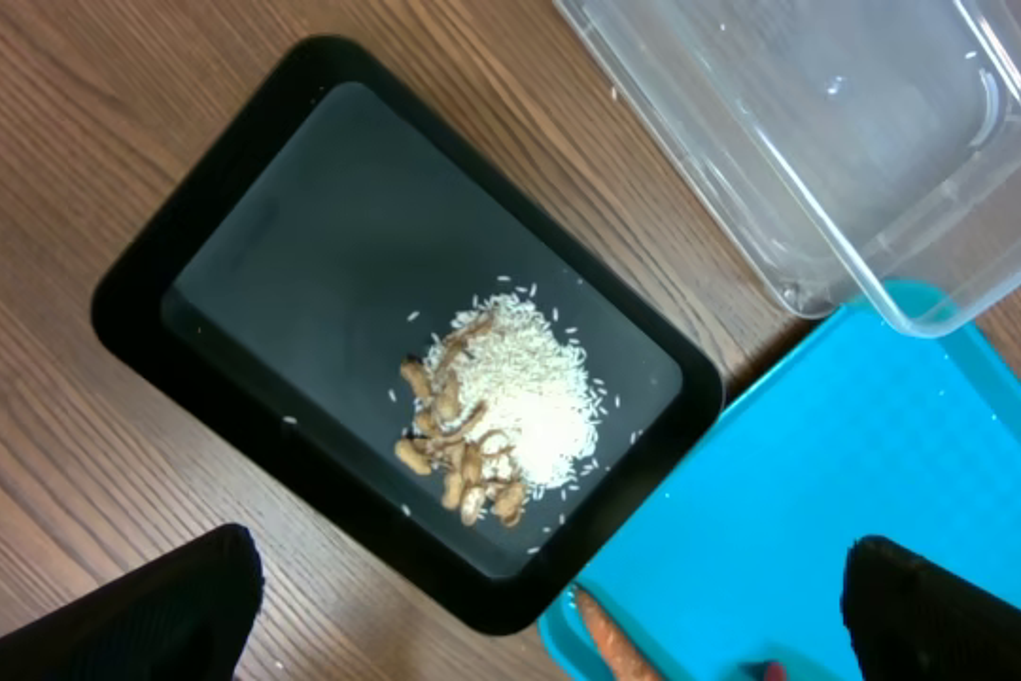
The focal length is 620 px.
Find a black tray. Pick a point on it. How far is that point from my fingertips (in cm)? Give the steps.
Where the fingertips would meet: at (548, 559), depth ≈ 9.5 cm
Black tray: at (339, 224), depth ≈ 32.4 cm
Ahead = object depth - fingertip depth = 32.4 - 9.5 = 22.9 cm
Right of the fingertips ≈ -11.3 cm
Down from the fingertips ≈ -9.6 cm
Straight-line distance = sqrt(ahead^2 + right^2 + down^2) = sqrt(22.9^2 + (-11.3)^2 + (-9.6)^2) = 27.3 cm
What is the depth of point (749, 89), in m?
0.331
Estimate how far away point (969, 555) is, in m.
0.377
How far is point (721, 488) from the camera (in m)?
0.361
